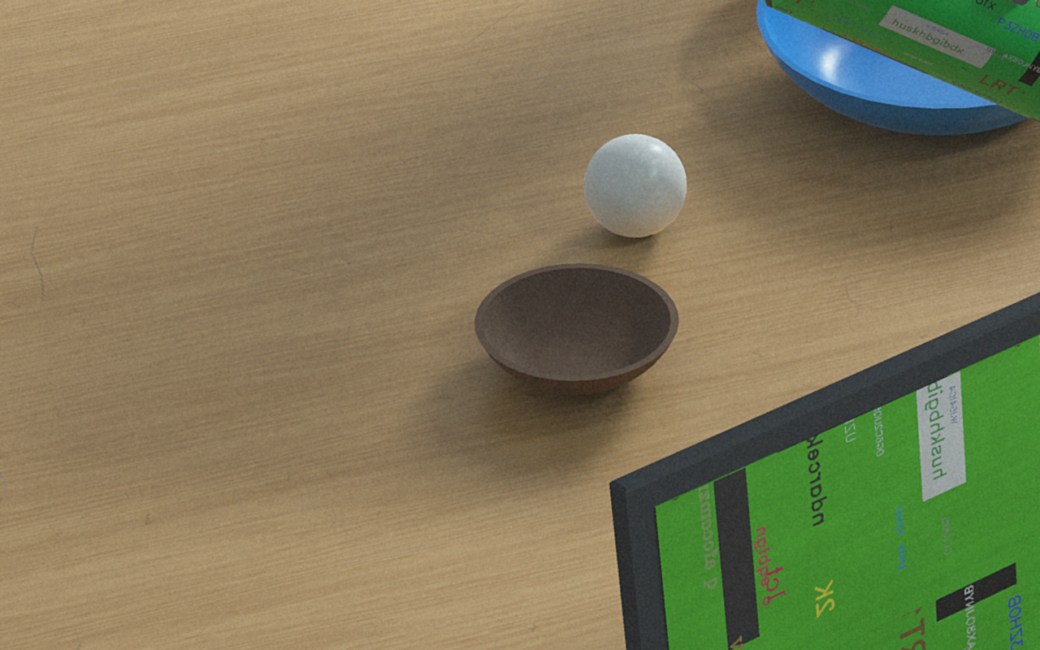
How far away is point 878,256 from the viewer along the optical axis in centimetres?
161.2

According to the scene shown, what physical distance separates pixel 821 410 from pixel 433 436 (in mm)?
361

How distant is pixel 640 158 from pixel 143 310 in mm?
198

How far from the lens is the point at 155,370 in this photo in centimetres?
156.3

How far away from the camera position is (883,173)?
1.659 meters

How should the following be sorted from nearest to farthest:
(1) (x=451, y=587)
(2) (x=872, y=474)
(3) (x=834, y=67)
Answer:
(2) (x=872, y=474)
(1) (x=451, y=587)
(3) (x=834, y=67)

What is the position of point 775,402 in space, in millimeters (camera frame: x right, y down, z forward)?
(94, 28, 1536)

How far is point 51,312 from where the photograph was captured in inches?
62.84

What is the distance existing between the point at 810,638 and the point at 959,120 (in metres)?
0.467

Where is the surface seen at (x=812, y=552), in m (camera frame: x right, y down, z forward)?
(0.084, 0.065, 1.201)

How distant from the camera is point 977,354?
1211 millimetres

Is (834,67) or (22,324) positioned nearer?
(22,324)

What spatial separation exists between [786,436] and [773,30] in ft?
1.785

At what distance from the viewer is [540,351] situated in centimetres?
155.9

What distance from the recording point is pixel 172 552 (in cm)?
147.3

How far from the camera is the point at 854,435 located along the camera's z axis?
1194 millimetres

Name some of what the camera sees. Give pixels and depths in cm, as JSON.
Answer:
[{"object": "bowl", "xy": [576, 327], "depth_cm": 157.2}]

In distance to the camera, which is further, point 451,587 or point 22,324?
point 22,324
